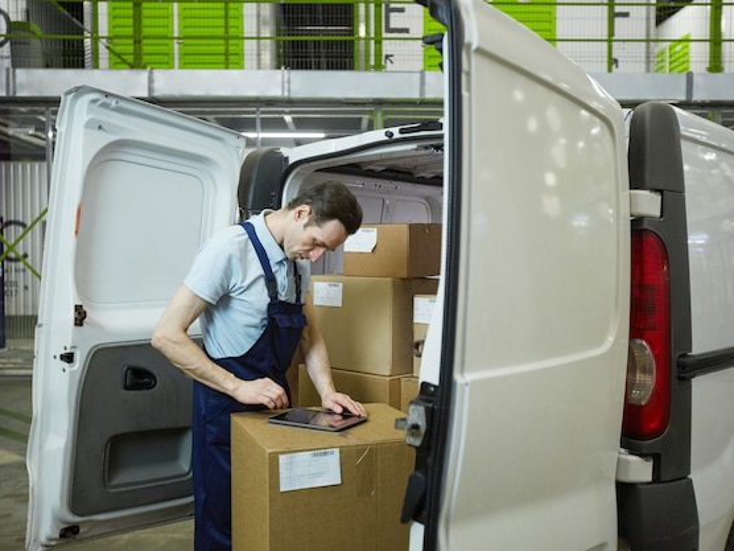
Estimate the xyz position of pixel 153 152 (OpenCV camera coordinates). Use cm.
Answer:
(-81, -47, 256)

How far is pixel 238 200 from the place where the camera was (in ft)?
9.57

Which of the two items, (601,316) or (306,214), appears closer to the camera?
(601,316)

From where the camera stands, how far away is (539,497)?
1440mm

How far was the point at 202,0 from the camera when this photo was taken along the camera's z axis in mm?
7504

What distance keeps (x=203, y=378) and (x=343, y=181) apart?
1346 mm

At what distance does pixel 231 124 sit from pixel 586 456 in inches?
286

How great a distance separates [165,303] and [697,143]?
1963 millimetres

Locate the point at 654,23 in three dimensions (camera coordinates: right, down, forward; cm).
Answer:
(349, -306, 818)

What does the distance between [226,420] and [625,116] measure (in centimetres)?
154

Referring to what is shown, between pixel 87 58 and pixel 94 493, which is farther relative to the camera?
pixel 87 58

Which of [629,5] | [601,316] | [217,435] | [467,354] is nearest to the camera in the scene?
[467,354]

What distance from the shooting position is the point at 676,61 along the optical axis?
889 cm

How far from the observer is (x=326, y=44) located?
8616mm

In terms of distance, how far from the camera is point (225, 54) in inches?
301

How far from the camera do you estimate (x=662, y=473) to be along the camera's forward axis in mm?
1636

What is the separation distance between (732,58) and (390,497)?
881 cm

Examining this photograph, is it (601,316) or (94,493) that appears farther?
(94,493)

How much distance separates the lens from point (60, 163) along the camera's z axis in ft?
7.32

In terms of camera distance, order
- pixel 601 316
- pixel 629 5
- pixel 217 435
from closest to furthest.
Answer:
pixel 601 316, pixel 217 435, pixel 629 5

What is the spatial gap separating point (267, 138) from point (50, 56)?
358cm

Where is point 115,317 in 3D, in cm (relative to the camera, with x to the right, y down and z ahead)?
(-93, 16, 248)

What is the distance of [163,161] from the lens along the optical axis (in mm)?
2610
